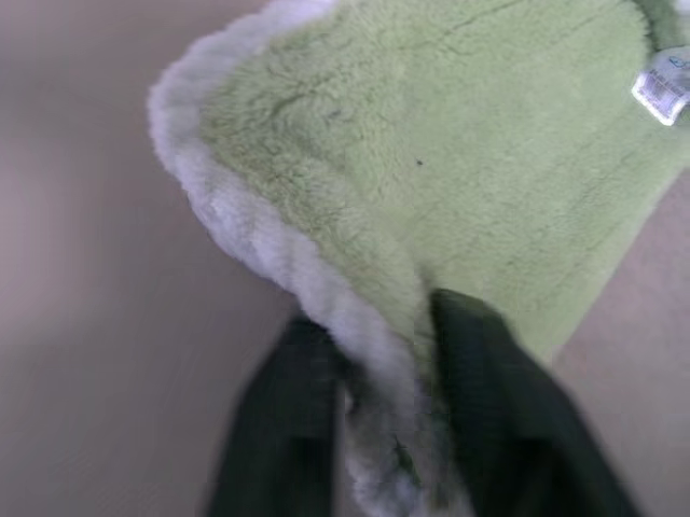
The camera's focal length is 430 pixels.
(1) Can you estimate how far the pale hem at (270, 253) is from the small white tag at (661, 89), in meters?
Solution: 0.144m
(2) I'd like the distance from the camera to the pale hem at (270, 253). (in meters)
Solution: 0.075m
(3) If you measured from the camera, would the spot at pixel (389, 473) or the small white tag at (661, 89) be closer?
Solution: The spot at pixel (389, 473)
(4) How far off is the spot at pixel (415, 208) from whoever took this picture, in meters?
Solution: 0.101m
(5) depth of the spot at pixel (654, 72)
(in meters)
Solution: 0.138m
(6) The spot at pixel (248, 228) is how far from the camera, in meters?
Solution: 0.076m
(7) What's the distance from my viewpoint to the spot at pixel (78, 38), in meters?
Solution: 0.085m
